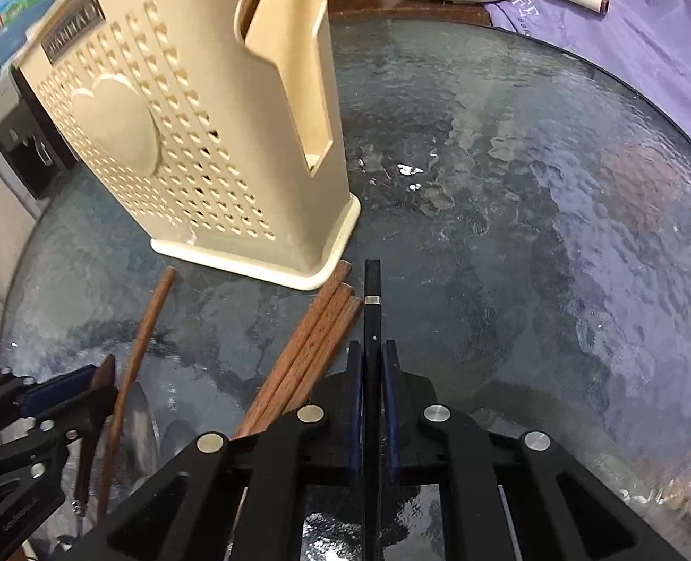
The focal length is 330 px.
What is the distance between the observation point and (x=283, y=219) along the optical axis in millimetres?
118

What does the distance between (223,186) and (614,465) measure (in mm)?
196

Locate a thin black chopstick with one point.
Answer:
(371,305)

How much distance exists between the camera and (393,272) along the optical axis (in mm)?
156

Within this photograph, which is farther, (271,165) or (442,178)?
(442,178)

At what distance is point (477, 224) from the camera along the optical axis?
162 mm

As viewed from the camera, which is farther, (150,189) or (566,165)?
(566,165)

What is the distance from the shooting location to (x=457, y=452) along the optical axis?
0.204 feet

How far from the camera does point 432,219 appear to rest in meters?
0.17

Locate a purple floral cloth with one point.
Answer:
(689,56)

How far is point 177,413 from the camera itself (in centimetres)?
13.6

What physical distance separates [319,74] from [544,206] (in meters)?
0.14

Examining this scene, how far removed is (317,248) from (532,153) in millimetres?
162

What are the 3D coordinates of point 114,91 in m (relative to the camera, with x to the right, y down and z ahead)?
(-0.076, -0.059, 0.073)

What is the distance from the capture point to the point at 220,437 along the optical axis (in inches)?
2.64

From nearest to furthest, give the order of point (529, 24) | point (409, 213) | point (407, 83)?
point (409, 213) < point (407, 83) < point (529, 24)

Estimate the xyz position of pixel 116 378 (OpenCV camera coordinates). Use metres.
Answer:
(-0.135, 0.058, 0.151)

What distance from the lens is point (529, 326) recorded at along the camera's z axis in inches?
5.10

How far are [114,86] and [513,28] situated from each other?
630mm
